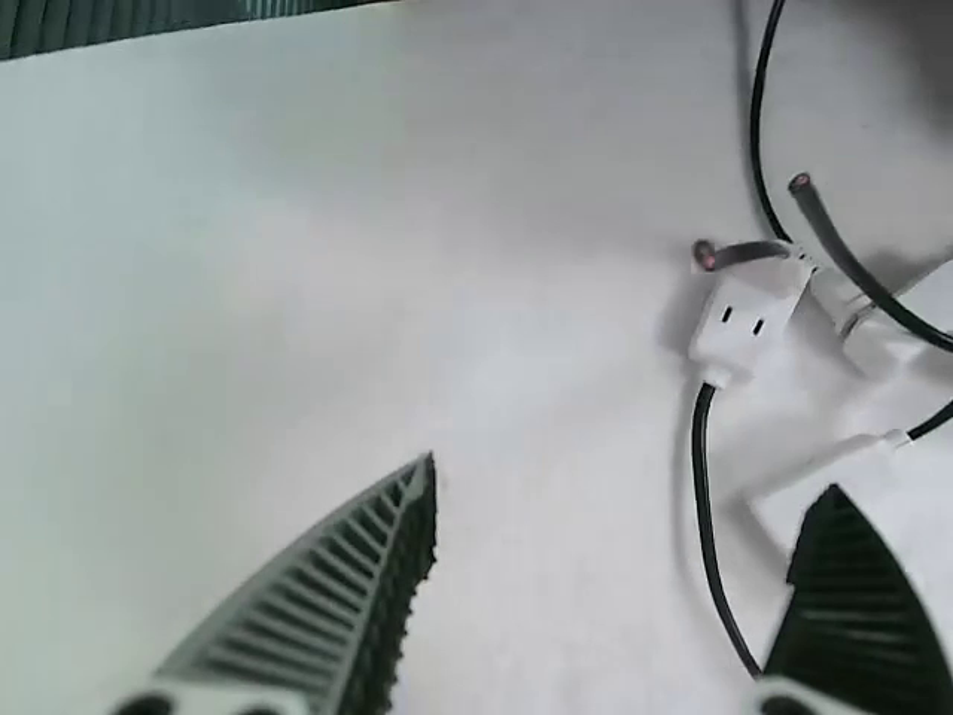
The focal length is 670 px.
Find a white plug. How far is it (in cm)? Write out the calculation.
Location: (752, 301)
Edges: (712, 383), (772, 258)
Size in the image = sqrt((772 - 712)^2 + (383 - 258)^2) = 139 px
Actual size ≈ 5.6 cm
Depth = focal length * actual size / size in the image = 670 * 5.6 / 139 = 27.0 cm
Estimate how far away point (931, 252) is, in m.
0.265
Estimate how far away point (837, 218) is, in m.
0.275
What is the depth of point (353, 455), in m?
0.294
